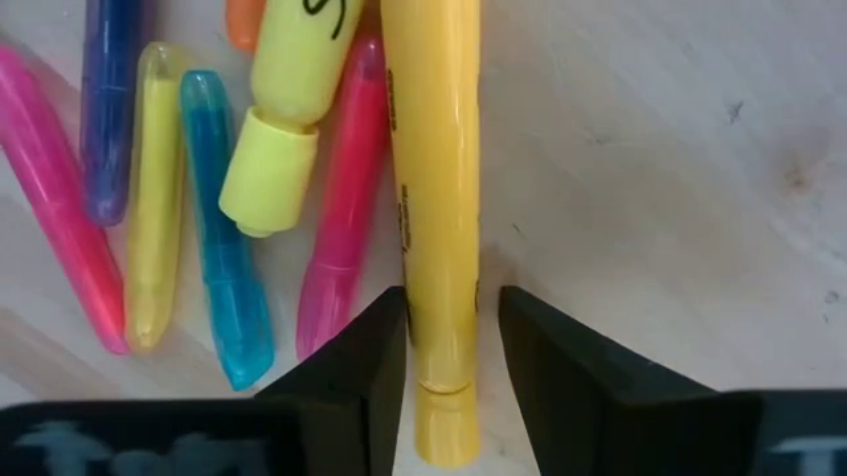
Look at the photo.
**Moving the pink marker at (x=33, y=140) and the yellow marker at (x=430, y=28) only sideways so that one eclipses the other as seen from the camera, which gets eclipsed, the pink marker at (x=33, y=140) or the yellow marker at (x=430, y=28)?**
the pink marker

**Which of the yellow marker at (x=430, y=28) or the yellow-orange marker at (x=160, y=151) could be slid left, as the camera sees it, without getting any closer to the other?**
the yellow-orange marker

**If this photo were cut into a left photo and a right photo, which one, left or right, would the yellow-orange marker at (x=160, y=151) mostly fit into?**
left

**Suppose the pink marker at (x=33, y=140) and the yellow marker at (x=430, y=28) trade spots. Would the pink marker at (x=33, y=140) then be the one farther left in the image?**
no

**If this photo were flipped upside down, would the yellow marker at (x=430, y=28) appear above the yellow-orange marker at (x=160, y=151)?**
no

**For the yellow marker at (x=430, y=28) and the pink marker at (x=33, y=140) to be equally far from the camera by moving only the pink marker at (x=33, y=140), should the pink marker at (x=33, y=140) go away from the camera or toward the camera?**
toward the camera

